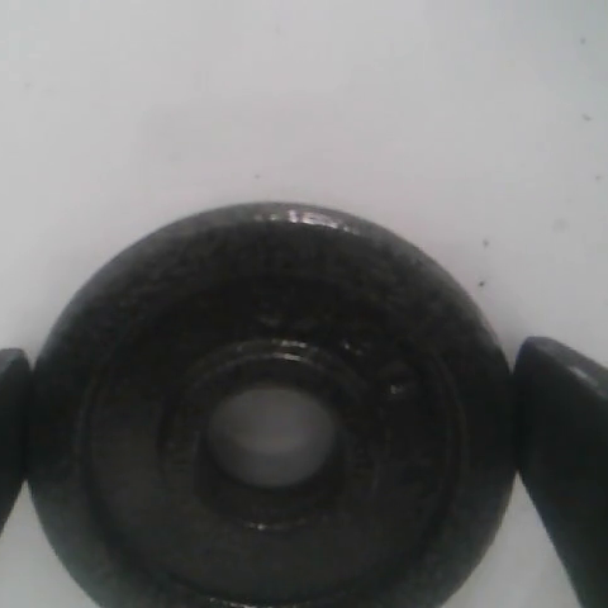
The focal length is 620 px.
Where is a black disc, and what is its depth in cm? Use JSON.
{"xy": [276, 300], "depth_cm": 11.2}
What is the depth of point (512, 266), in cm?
12.4
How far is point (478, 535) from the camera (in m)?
0.120
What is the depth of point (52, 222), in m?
0.123
